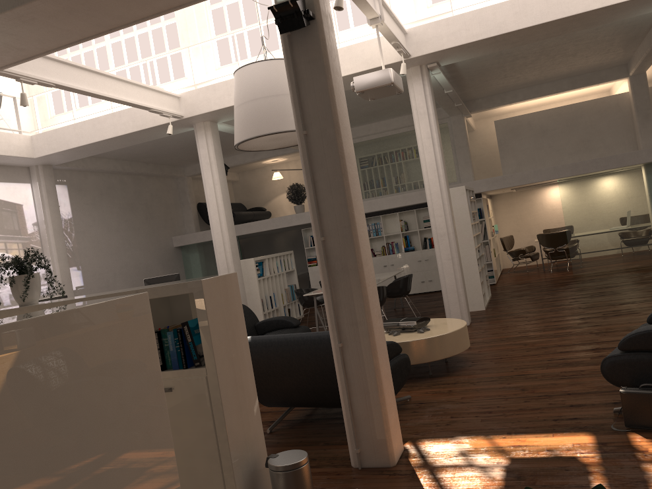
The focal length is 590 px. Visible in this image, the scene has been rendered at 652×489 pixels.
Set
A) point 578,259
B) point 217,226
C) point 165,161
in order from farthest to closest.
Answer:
point 165,161 → point 578,259 → point 217,226

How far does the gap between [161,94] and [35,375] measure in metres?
9.52

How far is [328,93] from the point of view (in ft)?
16.7

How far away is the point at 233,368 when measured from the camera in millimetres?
4471

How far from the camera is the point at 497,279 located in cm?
1716

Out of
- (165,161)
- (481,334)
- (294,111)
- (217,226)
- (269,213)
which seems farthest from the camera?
(269,213)

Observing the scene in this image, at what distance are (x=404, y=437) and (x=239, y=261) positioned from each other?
7816mm

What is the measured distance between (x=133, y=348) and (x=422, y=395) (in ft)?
14.7

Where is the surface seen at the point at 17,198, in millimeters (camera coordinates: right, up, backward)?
(-7335, 1083, -13877)

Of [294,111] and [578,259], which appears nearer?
[294,111]

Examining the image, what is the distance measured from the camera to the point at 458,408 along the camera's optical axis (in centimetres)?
640

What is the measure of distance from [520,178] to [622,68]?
12.9 ft

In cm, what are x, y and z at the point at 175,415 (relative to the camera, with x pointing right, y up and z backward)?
(-113, -128, -438)

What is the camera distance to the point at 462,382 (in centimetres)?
736

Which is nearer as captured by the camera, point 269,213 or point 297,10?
point 297,10

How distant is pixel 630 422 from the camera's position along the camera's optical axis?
510 centimetres

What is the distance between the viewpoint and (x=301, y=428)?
6.58 m

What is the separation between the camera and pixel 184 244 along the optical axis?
763 inches

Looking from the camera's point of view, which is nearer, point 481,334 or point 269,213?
point 481,334

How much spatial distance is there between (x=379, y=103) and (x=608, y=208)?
21.8 feet

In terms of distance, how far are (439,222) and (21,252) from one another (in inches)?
382

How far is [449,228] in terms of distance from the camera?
11082mm

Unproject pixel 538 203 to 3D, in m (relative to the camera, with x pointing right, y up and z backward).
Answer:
(7.33, 1.41, -20.19)
